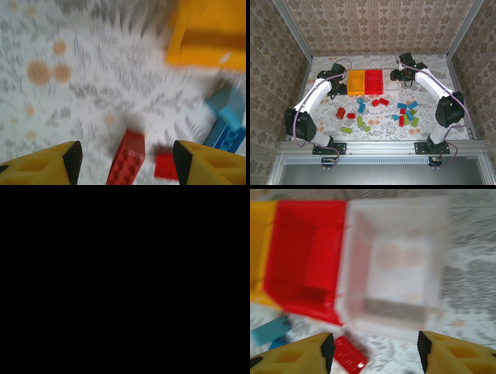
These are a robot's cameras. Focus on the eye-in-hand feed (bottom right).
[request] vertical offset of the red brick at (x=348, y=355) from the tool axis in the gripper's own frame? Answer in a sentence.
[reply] The vertical component of the red brick at (x=348, y=355)'s offset from the gripper axis, in the wrist image, is 14.1cm down.
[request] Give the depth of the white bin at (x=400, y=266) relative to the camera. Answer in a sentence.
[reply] The range from the camera to the white bin at (x=400, y=266) is 24.7cm.
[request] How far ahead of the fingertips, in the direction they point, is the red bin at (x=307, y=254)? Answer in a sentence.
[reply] The fingertips would draw even with the red bin at (x=307, y=254) after a forward move of 21.9cm.
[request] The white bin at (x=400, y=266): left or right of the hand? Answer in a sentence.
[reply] Aligning the TCP with the white bin at (x=400, y=266) requires a shift to the right.
